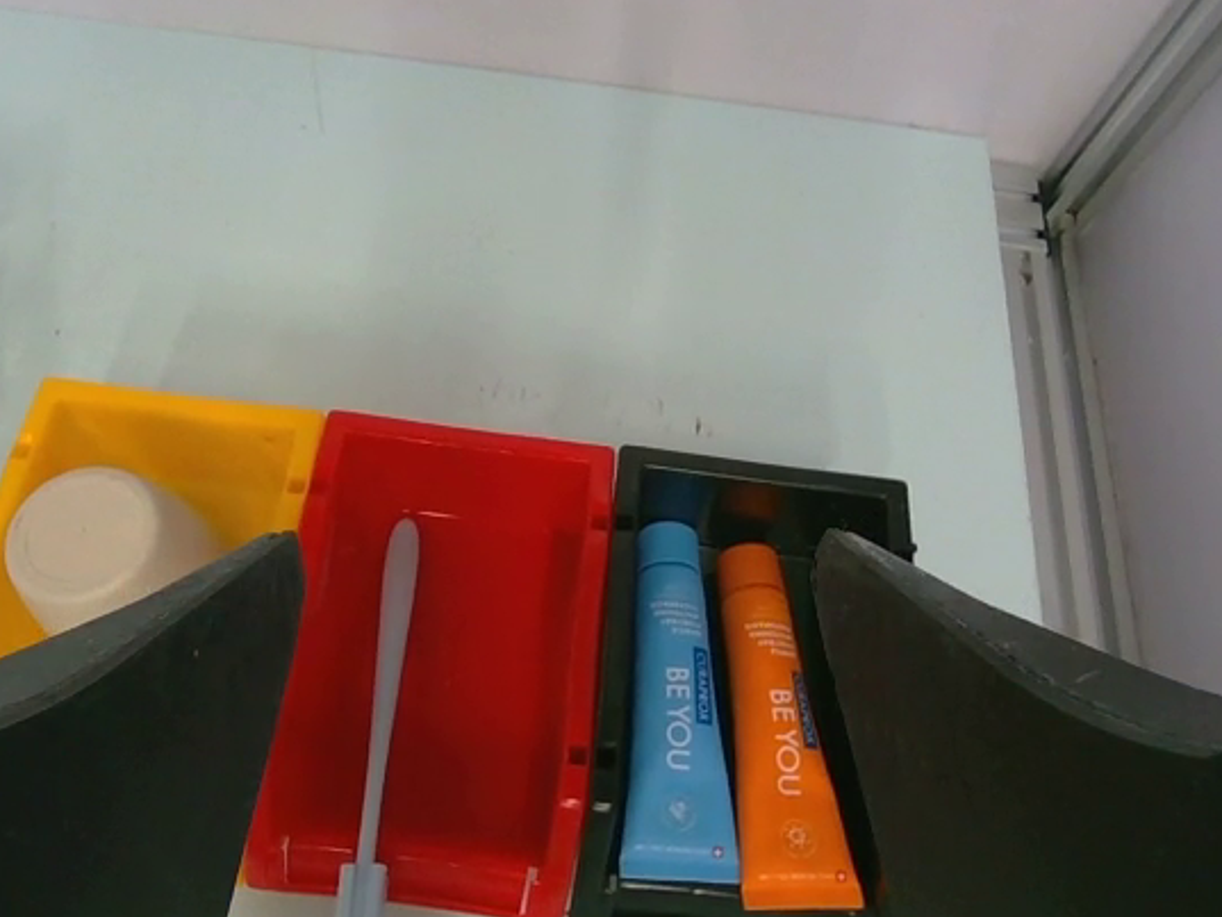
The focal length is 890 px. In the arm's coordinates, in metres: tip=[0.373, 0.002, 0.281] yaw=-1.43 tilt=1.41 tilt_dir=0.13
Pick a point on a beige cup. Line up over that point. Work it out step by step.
Beige cup: pixel (101, 538)
Spot straight below the gripper: (532, 796)
Gap right in the image ≈ -0.154 m
Gap up in the image ≈ 0.068 m
Image right, in the arm's axes = (cos(yaw), sin(yaw)) = (cos(-1.43), sin(-1.43)) = (0.140, -0.990)
Image up, in the arm's axes = (-sin(yaw), cos(yaw)) = (0.990, 0.140)
Move = gap right * image right + gap up * image up = -0.154 * (0.140, -0.990) + 0.068 * (0.990, 0.140) = (0.046, 0.162) m
Target = tip + move = (0.373, 0.002) + (0.046, 0.162) = (0.419, 0.164) m
Length of the move = sqrt(0.046^2 + 0.162^2) = 0.168 m
Already lined up (within 0.02 m)? 0.168 >= 0.02, so no
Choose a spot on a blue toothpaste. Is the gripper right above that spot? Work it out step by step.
Blue toothpaste: pixel (676, 820)
Spot straight below the gripper: (532, 796)
Gap right in the image ≈ 0.055 m
Gap up in the image ≈ -0.014 m
Image right, in the arm's axes = (cos(yaw), sin(yaw)) = (cos(-1.43), sin(-1.43)) = (0.140, -0.990)
Image up, in the arm's axes = (-sin(yaw), cos(yaw)) = (0.990, 0.140)
Move = gap right * image right + gap up * image up = 0.055 * (0.140, -0.990) + (-0.014) * (0.990, 0.140) = (-0.006, -0.056) m
Target = tip + move = (0.373, 0.002) + (-0.006, -0.056) = (0.367, -0.054) m
Length of the move = sqrt((-0.006)^2 + (-0.056)^2) = 0.056 m
Lined up (within 0.02 m)? 0.056 >= 0.02, so no
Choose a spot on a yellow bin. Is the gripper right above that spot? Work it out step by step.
Yellow bin: pixel (237, 458)
Spot straight below the gripper: (532, 796)
Gap right in the image ≈ -0.133 m
Gap up in the image ≈ 0.131 m
Image right, in the arm's axes = (cos(yaw), sin(yaw)) = (cos(-1.43), sin(-1.43)) = (0.140, -0.990)
Image up, in the arm's axes = (-sin(yaw), cos(yaw)) = (0.990, 0.140)
Move = gap right * image right + gap up * image up = -0.133 * (0.140, -0.990) + 0.131 * (0.990, 0.140) = (0.111, 0.150) m
Target = tip + move = (0.373, 0.002) + (0.111, 0.150) = (0.484, 0.152) m
Length of the move = sqrt(0.111^2 + 0.150^2) = 0.187 m
Lined up (within 0.02 m)? 0.187 >= 0.02, so no
